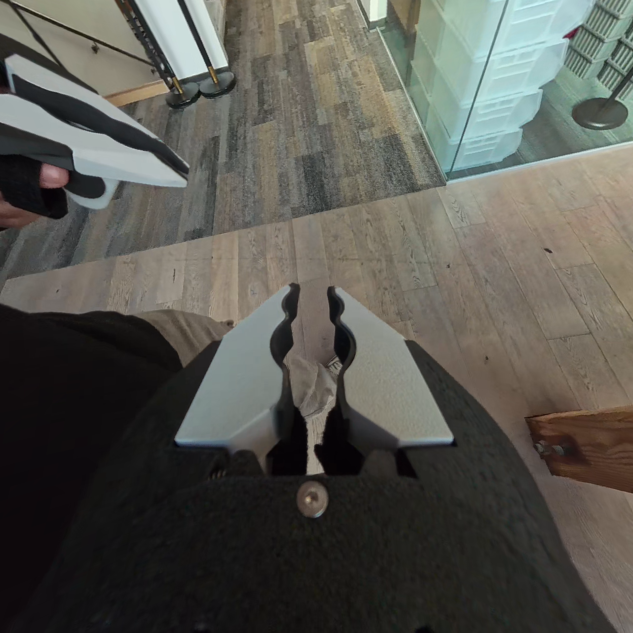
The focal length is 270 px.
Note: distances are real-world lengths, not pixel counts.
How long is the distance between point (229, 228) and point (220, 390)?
1722 millimetres

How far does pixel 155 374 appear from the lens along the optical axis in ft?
0.865

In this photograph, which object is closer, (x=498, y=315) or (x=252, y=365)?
(x=252, y=365)

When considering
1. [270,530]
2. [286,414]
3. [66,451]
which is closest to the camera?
[270,530]

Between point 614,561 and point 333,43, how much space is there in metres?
3.505

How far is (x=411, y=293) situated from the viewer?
4.124 ft

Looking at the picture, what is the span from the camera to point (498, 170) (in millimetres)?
1464

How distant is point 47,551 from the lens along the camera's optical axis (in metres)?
0.157

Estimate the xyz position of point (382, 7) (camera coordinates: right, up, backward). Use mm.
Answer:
(528, 2469, -2122)

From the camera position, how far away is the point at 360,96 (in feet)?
6.318

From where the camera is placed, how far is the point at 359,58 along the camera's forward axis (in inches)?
83.56

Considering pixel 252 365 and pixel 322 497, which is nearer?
pixel 322 497

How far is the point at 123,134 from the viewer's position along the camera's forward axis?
0.182 m

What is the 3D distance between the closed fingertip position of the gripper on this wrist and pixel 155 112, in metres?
3.173

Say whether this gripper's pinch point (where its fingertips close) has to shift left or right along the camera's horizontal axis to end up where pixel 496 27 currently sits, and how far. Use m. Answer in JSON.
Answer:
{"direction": "right", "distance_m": 0.665}

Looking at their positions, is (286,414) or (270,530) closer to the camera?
(270,530)

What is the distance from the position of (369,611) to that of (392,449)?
0.029 meters

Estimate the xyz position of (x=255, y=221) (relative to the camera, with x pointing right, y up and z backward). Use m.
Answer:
(-0.372, 0.579, -1.617)

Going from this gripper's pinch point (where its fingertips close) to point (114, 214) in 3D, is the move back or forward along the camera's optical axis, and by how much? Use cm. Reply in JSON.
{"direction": "forward", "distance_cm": 172.7}

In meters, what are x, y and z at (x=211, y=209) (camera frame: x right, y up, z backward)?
(-0.685, 0.695, -1.726)

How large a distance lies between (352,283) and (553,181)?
3.808ft

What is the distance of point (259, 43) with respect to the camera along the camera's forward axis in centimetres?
252.4

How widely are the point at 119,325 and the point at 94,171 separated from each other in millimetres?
170

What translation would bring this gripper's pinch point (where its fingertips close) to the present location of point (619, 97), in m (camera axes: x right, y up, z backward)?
(1.731, 1.233, -1.364)

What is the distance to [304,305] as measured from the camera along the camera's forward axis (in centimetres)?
132.8

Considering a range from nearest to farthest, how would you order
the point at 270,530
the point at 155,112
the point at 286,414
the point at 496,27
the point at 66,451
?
the point at 270,530 → the point at 286,414 → the point at 66,451 → the point at 496,27 → the point at 155,112

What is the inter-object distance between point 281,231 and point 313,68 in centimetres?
168.1
